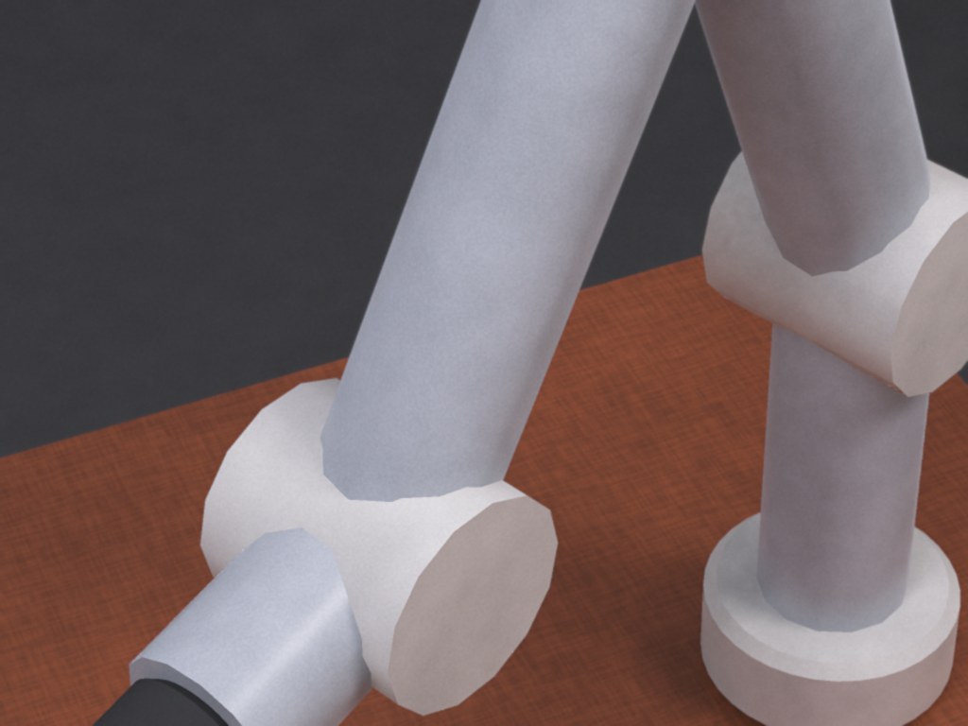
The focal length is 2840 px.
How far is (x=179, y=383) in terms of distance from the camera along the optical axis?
2495 mm

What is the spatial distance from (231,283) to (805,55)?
190.4 centimetres

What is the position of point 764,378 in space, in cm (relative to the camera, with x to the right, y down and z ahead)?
(10.3, 0.6, 105.0)

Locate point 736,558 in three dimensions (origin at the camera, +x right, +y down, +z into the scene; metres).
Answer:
(0.083, 0.064, 0.928)

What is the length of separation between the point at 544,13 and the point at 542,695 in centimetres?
33.0

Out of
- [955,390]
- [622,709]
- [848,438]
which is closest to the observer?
[848,438]

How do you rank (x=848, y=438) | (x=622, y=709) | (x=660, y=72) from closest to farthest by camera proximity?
(x=660, y=72), (x=848, y=438), (x=622, y=709)

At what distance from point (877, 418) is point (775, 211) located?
8.7cm

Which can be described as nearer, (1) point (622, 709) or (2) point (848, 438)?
(2) point (848, 438)

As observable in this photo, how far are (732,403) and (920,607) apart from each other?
6.01 inches

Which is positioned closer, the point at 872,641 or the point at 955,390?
the point at 872,641

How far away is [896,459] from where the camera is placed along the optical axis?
0.859 meters

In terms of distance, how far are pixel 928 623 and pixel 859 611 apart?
0.081ft

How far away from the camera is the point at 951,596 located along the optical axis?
91.5 centimetres

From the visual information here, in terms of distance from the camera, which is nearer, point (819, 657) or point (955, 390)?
point (819, 657)

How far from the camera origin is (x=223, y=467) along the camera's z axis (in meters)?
0.733

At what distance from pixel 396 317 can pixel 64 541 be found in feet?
1.067

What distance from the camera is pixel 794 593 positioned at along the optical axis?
2.944 feet

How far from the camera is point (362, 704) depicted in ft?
3.048

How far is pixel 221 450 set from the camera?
40.34 inches

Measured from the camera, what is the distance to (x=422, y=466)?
70.6 cm

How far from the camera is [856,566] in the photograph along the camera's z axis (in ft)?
2.897

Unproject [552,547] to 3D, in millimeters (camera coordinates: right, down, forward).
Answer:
(18, 48, 740)
